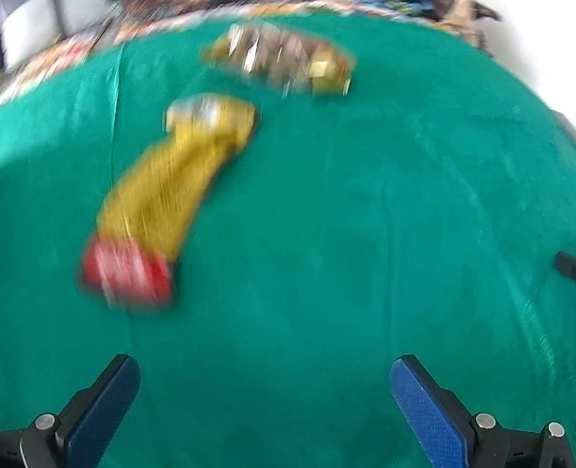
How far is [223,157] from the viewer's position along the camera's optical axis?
187 mm

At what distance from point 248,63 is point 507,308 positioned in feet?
0.876

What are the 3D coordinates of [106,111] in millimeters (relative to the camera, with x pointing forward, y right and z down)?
(238, -175, -129)

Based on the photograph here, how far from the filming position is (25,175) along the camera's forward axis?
0.625 feet

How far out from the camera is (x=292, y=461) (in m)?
0.100

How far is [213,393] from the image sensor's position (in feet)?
0.376

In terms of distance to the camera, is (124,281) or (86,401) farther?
(124,281)

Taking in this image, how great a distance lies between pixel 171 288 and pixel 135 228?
0.130 ft

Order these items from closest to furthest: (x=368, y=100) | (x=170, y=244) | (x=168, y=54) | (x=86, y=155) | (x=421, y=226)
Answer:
(x=170, y=244) → (x=421, y=226) → (x=86, y=155) → (x=368, y=100) → (x=168, y=54)

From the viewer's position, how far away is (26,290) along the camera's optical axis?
133mm

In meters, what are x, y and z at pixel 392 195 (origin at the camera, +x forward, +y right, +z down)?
(0.187, 0.069, -0.027)

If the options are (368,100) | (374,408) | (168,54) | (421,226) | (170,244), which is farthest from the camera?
(168,54)

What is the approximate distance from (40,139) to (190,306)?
26.5 centimetres

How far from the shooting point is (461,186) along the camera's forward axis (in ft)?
0.660

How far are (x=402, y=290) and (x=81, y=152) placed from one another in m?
0.262

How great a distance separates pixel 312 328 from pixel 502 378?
4.67 inches

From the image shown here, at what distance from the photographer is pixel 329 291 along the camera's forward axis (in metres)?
0.146

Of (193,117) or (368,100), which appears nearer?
(193,117)

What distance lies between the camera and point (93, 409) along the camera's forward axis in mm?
63

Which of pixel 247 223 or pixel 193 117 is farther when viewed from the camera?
pixel 193 117

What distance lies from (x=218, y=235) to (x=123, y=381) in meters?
0.093

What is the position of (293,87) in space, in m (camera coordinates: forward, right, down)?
(0.241, 0.007, -0.130)

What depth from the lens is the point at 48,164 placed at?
196mm
